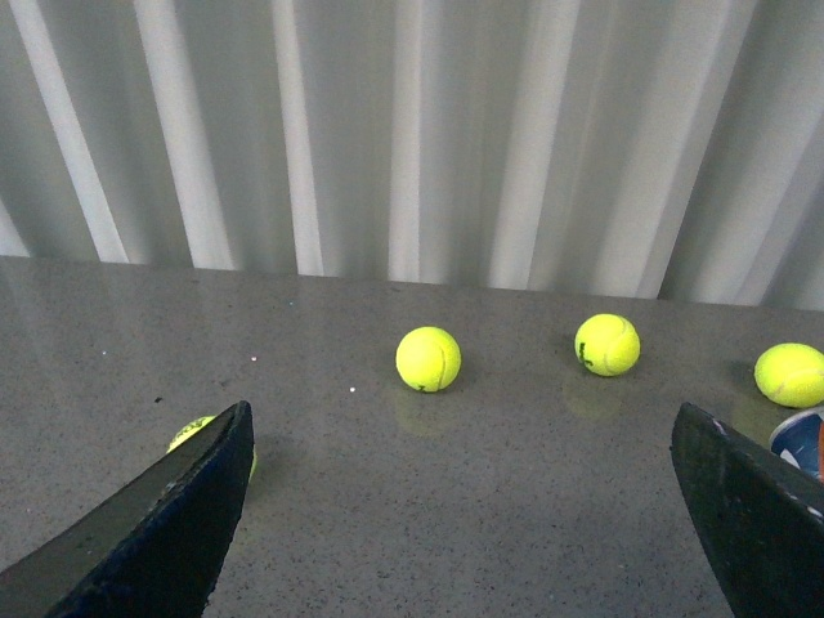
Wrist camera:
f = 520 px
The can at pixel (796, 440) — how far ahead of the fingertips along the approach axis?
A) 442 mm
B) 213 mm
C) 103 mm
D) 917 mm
B
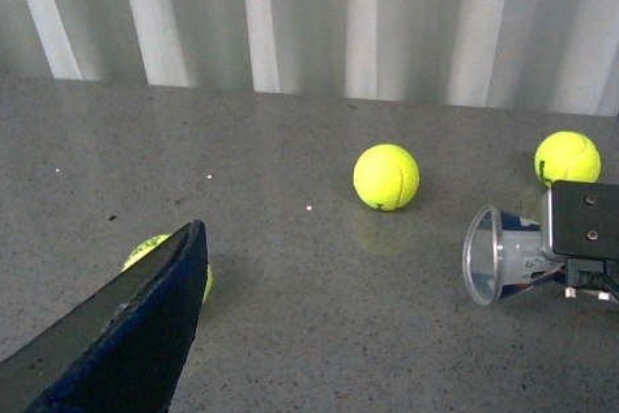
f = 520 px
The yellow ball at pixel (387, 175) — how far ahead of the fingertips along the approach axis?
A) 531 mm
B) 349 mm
B
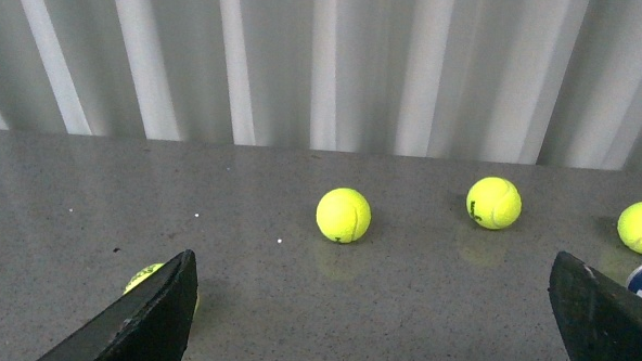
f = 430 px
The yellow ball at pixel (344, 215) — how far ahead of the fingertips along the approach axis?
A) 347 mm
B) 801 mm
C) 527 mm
A
